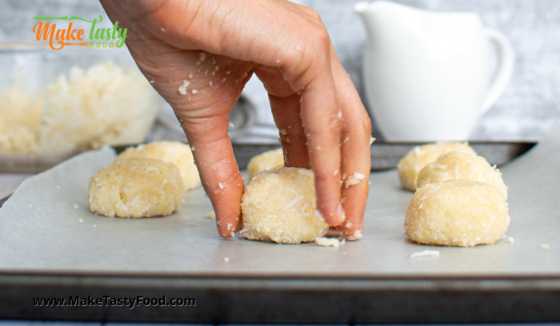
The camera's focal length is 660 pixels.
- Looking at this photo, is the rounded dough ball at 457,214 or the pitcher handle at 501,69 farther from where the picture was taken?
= pitcher handle
